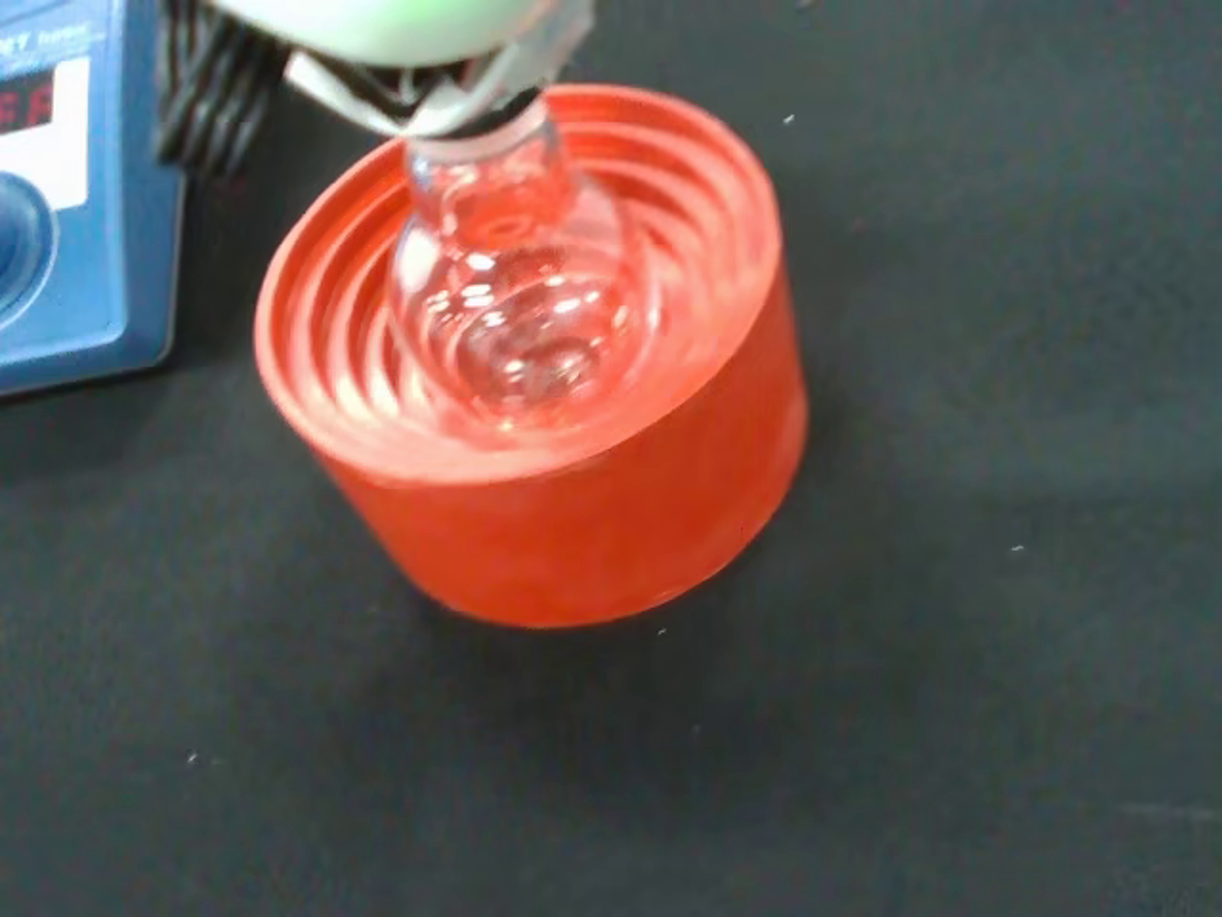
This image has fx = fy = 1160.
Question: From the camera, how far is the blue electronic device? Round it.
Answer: 26 centimeters

